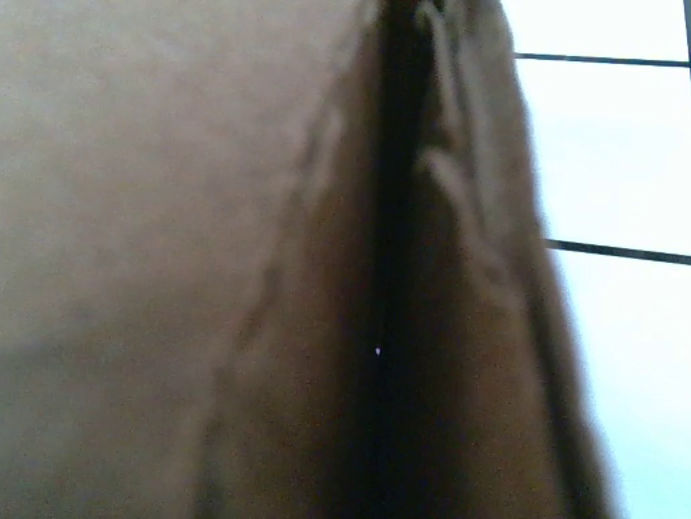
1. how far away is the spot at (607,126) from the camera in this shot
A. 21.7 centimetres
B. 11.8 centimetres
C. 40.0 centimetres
A
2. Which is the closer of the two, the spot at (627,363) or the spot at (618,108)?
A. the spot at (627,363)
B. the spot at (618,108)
A
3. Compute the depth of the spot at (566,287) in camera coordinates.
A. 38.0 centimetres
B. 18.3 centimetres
B
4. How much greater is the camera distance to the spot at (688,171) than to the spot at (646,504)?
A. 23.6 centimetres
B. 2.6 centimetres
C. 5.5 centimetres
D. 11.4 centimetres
C
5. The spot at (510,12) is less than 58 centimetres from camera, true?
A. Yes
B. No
A
